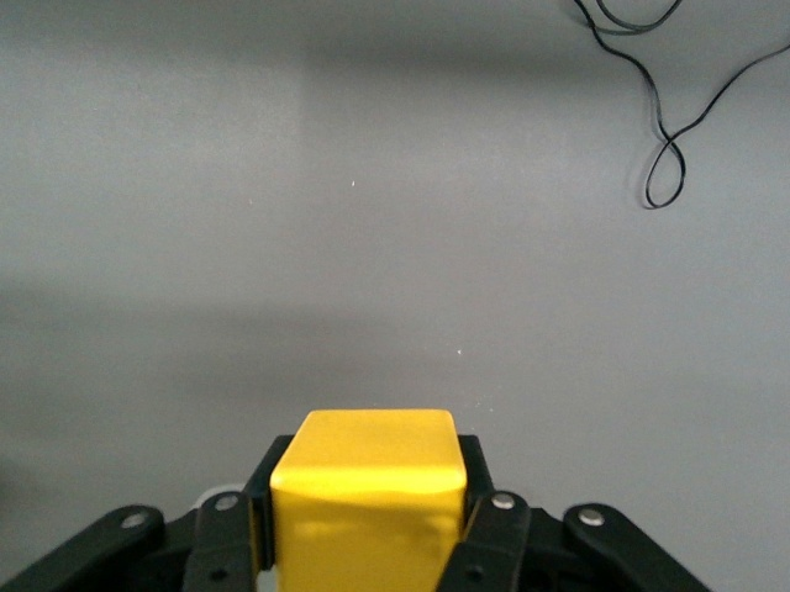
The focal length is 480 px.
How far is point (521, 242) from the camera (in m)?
0.548
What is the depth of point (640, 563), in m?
0.090
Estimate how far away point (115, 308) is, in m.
0.585
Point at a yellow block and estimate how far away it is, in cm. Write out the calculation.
Position in the image: (368, 484)
Opposite edges: (273, 500), (462, 500)
Span in pixels = 462 - 273 = 189 px
Actual span ~ 4.8 cm
Depth = focal length * actual span / span in pixels = 480 * 4.8 / 189 = 12.2 cm
